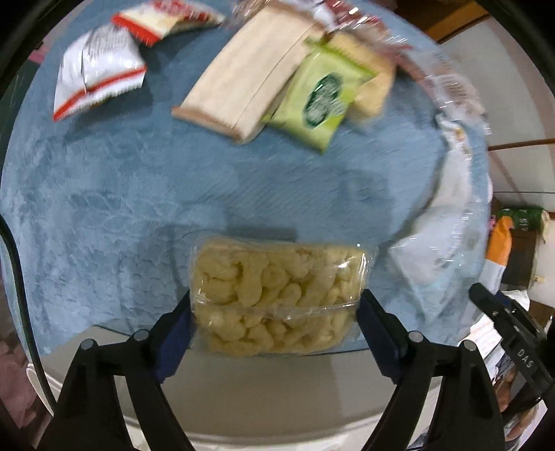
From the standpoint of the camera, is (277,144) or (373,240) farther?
(373,240)

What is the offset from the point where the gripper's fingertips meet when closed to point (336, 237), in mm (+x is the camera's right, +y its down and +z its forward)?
(51, -33, 46)

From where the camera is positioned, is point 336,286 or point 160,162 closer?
point 336,286

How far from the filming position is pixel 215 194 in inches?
6.05

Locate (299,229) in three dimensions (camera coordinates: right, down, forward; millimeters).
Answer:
(18, -5, 169)

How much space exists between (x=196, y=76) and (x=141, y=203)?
0.388ft

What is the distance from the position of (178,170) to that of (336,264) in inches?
5.14

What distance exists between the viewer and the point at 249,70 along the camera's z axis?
0.13 m

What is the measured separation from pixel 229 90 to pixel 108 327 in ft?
0.76

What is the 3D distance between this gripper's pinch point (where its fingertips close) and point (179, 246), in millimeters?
81

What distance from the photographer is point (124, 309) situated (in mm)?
145

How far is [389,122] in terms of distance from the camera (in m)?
0.18

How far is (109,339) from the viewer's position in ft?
0.43

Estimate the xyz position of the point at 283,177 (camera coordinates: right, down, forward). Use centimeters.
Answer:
(0.6, -4.5, 16.2)

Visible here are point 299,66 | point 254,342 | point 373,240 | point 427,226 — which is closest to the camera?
point 254,342

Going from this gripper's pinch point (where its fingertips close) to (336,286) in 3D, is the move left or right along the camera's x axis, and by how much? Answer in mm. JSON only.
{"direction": "right", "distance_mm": 32}

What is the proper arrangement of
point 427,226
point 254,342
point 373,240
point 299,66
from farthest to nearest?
point 373,240
point 427,226
point 299,66
point 254,342

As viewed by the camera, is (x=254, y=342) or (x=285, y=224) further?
(x=285, y=224)

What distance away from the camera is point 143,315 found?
0.490 feet

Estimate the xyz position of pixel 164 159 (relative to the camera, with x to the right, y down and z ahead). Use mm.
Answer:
(-87, -59, 142)

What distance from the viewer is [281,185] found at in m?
0.16

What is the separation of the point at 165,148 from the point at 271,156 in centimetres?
8.5

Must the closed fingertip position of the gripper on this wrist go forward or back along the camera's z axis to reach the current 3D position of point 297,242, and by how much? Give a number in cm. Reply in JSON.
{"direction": "forward", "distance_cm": 3.9}

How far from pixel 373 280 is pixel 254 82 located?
20.3 cm

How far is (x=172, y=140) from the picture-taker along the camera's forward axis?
0.14 meters

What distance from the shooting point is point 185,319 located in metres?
0.09

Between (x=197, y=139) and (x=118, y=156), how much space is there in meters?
0.07
